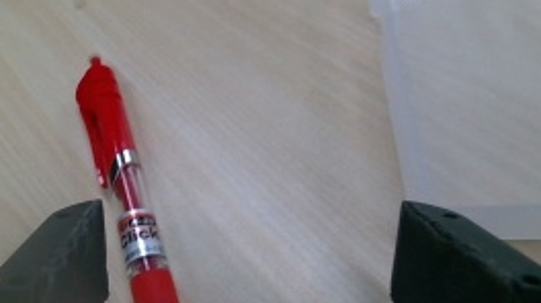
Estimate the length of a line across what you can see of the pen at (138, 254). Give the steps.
Physical size ≈ 1.1 cm
Endpoints: (125, 258), (162, 249)
Size in the image = √((162 - 125)² + (258 - 249)²) = 38 px
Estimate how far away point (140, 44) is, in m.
0.182
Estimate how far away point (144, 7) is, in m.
0.194
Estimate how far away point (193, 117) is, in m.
0.157
